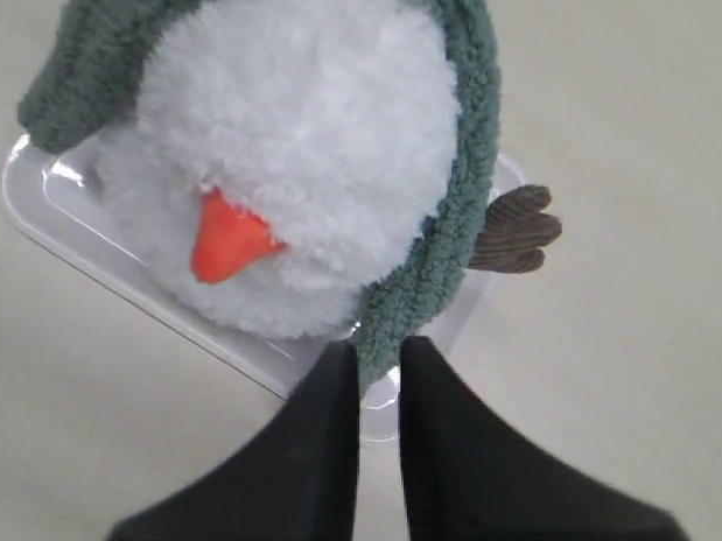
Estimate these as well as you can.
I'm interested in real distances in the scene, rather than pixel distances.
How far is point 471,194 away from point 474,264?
0.041 meters
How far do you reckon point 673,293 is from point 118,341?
0.355 meters
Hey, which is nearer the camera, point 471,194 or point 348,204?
point 348,204
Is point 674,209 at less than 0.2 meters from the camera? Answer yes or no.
no
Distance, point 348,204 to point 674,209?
0.322 meters
